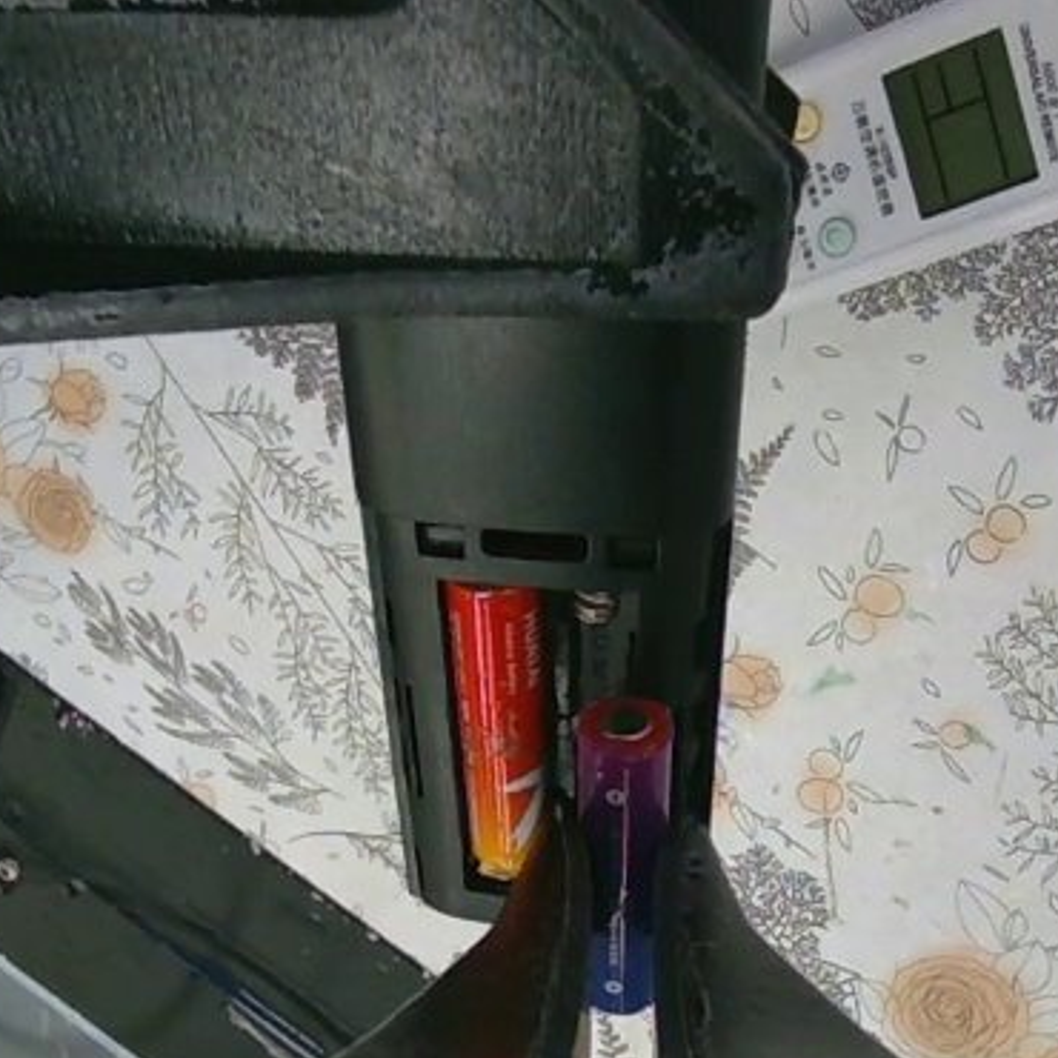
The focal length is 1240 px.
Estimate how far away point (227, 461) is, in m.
0.366
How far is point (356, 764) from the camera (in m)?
0.393
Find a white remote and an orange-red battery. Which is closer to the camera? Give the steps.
White remote: at (953, 118), depth: about 26.0 cm
Orange-red battery: at (498, 613), depth: about 13.3 cm
Compare the depths: 13.3 < 26.0
Answer: orange-red battery
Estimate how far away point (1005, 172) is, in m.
0.261
